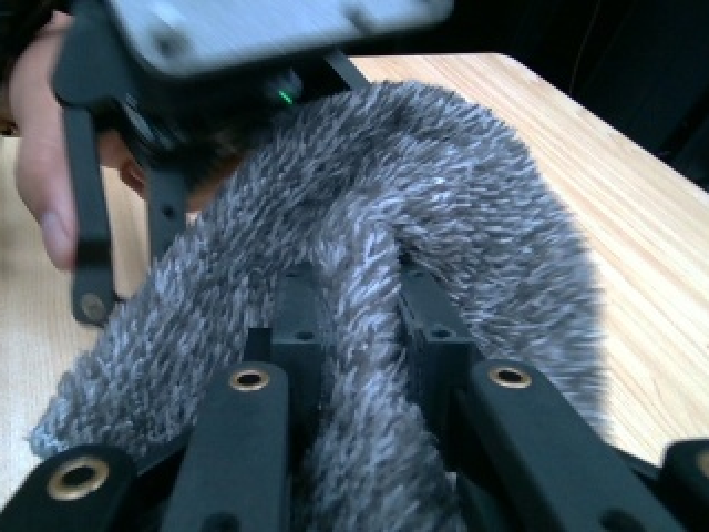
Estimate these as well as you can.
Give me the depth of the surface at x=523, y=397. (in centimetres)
6.8 centimetres
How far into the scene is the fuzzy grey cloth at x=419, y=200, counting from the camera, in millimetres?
104 millimetres
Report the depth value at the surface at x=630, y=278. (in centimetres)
36.3 centimetres
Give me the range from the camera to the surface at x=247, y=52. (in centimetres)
9.4 centimetres
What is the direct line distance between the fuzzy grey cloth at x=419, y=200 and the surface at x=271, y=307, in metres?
0.039 metres
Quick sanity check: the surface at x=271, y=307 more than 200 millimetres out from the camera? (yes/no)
no
